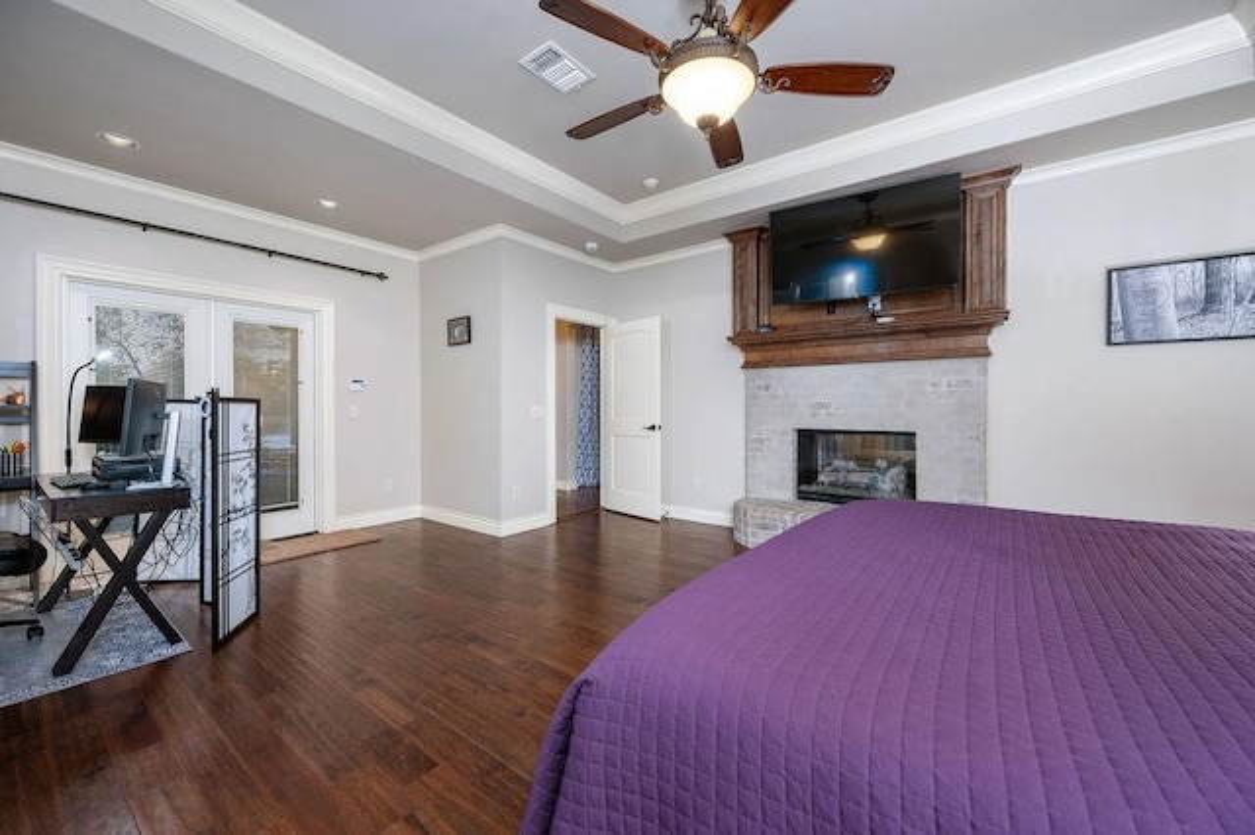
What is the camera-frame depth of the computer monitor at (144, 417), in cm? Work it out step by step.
Edges: (144, 379), (135, 455)
Actual span across the view ~ 39.0 cm
Span in the image = sqrt((144 - 135)**2 + (455 - 379)**2) = 77 px
Focal length ~ 510 px
Depth = focal length * actual span / span in the image = 510 * 39.0 / 77 = 258.3 cm
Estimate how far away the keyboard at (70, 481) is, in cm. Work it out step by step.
Edges: (50, 483), (96, 479)
Actual span across the view ~ 23.1 cm
Span in the image = sqrt((96 - 50)**2 + (483 - 479)**2) = 46 px
Depth = focal length * actual span / span in the image = 510 * 23.1 / 46 = 256.1 cm
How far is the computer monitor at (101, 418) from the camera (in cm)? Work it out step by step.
Edges: (101, 384), (101, 445)
Actual span across the view ~ 36.3 cm
Span in the image = 445 - 384 = 61 px
Depth = focal length * actual span / span in the image = 510 * 36.3 / 61 = 303.5 cm
